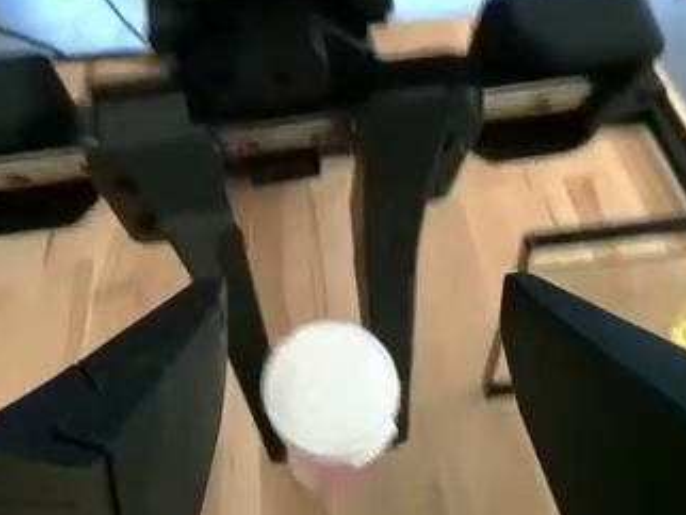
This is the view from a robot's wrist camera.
distance camera the white cap at pixel <331, 384>
Don't use digits. -> Thirteen centimetres
1.4 centimetres wide hole, the white cap at pixel <331, 384> pass or not
Return a boolean. -> False
